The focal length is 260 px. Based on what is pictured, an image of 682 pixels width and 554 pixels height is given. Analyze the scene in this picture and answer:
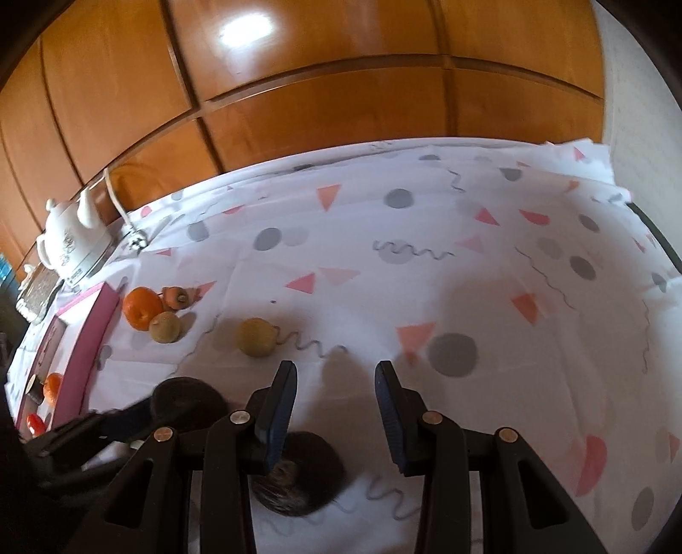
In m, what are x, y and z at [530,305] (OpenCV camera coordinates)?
(0.134, 0.005, 0.145)

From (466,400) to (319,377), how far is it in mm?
83

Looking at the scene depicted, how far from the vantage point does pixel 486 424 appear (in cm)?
10.6

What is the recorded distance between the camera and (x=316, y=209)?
25.8 centimetres

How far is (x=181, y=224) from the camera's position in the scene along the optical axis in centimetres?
34.0

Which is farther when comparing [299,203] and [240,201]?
[240,201]

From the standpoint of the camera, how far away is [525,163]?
278 millimetres

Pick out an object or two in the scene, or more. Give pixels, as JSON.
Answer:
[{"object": "white kettle", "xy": [70, 243]}]

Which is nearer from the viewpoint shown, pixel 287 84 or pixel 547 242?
pixel 547 242

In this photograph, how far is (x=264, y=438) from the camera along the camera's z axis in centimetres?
6.9

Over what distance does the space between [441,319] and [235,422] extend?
0.132m

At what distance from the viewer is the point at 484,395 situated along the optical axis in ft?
0.382

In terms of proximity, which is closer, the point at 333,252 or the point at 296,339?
the point at 296,339

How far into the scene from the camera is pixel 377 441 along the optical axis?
11.5cm

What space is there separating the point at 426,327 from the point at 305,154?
318mm

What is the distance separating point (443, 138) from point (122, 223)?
62.1 cm

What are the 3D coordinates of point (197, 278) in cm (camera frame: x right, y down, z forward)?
(-13.7, -1.9, 23.7)

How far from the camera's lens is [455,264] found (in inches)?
7.31
